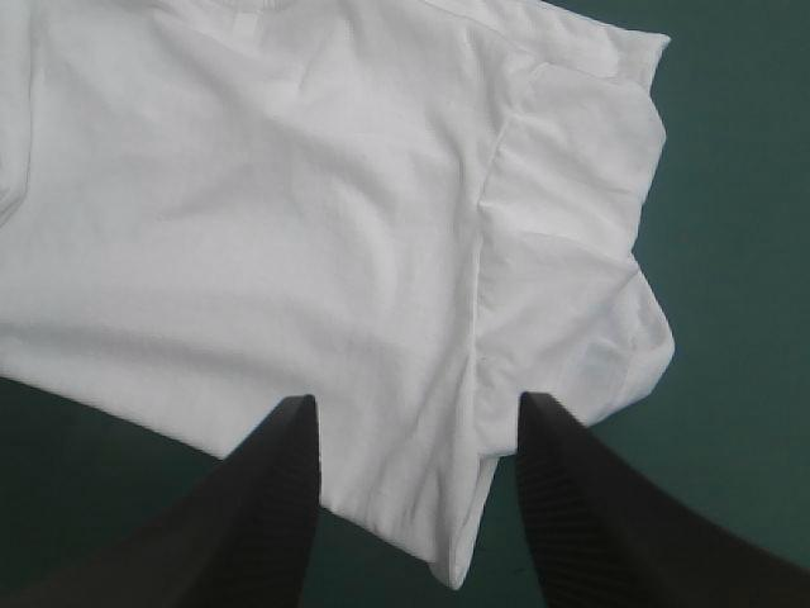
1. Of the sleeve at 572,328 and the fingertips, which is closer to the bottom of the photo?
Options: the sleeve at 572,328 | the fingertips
the fingertips
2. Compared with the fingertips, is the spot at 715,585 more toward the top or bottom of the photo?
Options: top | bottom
bottom
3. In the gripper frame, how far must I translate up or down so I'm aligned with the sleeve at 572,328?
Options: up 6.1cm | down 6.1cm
down 6.1cm
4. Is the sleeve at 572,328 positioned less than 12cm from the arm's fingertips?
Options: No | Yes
No
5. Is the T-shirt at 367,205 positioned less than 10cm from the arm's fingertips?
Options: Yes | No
No
